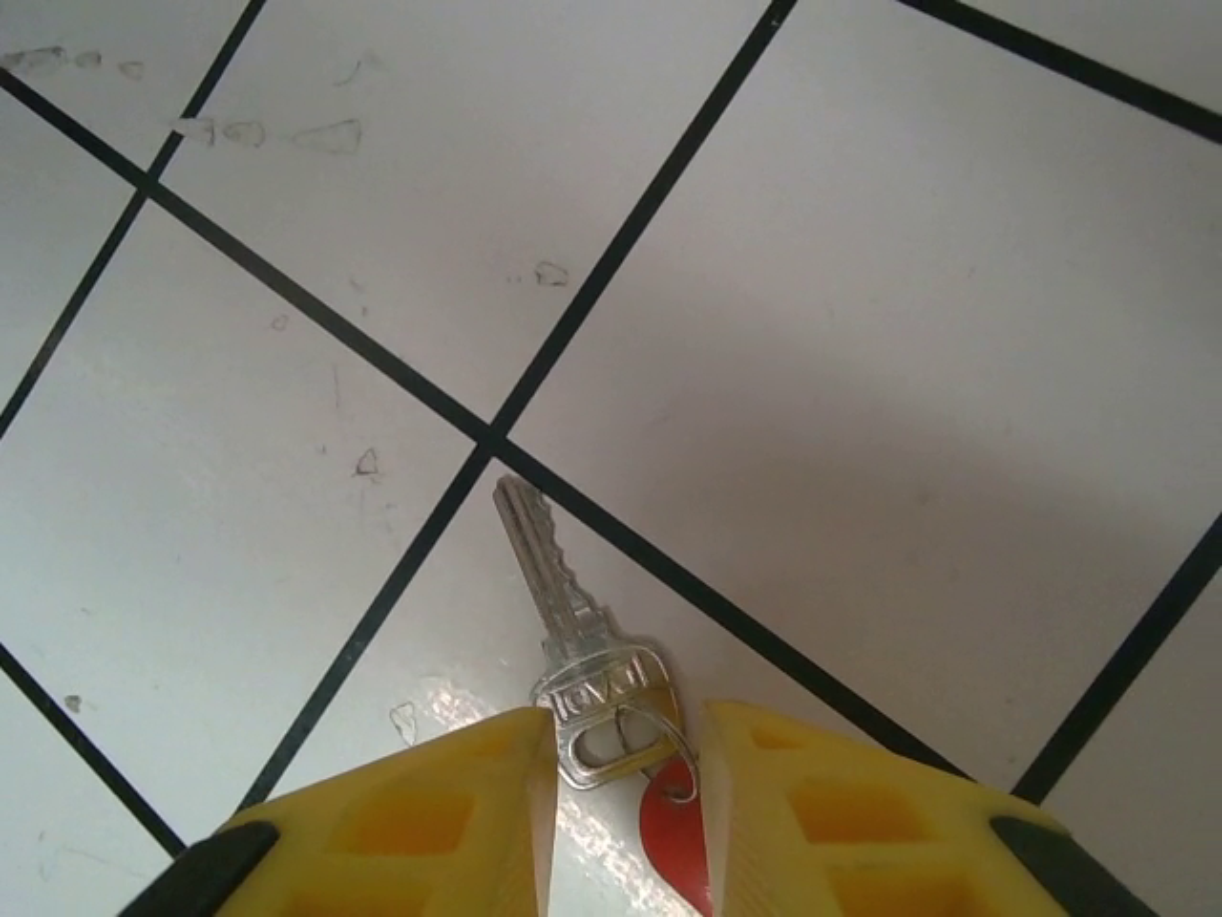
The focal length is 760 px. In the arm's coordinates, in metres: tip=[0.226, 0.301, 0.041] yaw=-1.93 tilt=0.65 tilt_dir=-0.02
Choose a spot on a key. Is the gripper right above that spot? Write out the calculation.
Key: pixel (600, 679)
Spot straight below the gripper: (672, 705)
Gap right in the picture: about -0.011 m
Gap up in the picture: about 0.004 m
Picture right, in the arm's axes = (cos(yaw), sin(yaw)) = (cos(-1.93), sin(-1.93)) = (-0.352, -0.936)
Picture up, in the arm's axes = (-sin(yaw), cos(yaw)) = (0.936, -0.352)
Move = gap right * picture right + gap up * picture up = -0.011 * (-0.352, -0.936) + 0.004 * (0.936, -0.352) = (0.008, 0.009) m
New position = tip + move = (0.226, 0.301) + (0.008, 0.009) = (0.234, 0.310) m
Length of the move = sqrt(0.008^2 + 0.009^2) = 0.012 m
Lined up (within 0.02 m)? 0.012 < 0.02, so yes
